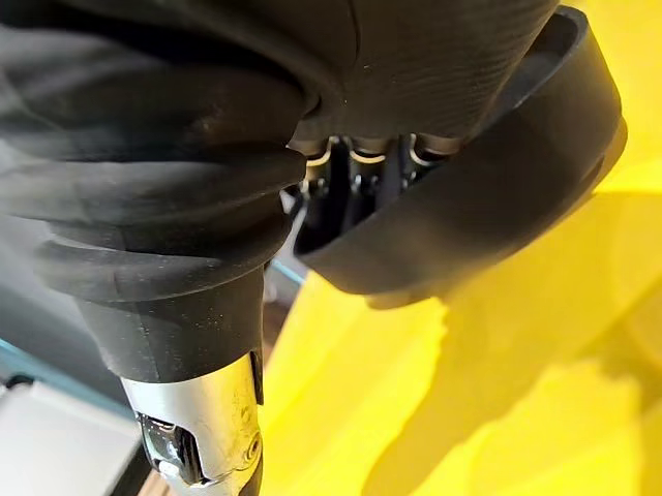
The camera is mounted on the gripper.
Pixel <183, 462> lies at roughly 7.9cm from the camera.
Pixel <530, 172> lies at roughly 11.3cm from the camera.
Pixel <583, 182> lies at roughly 12.4cm from the camera.
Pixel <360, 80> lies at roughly 6.6cm from the camera.
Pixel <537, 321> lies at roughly 13.6cm from the camera.
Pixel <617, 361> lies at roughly 10.6cm from the camera.
